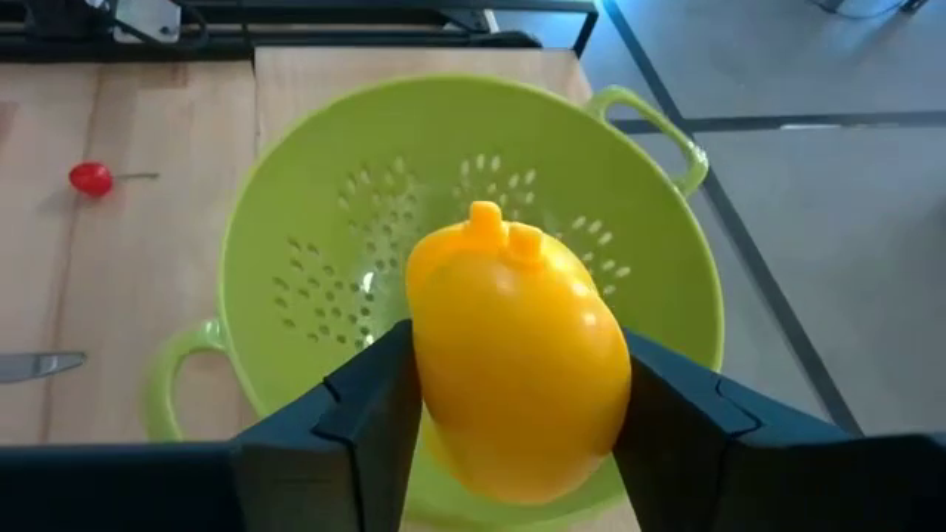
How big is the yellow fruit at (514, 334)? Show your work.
Physical span ≈ 5.7 cm
Edges: (478, 202), (559, 495)
Span in the image = √((559 − 478)² + (495 − 202)²) = 304 px
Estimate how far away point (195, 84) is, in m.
0.43
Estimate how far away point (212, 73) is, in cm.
44.2
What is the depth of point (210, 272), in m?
0.35
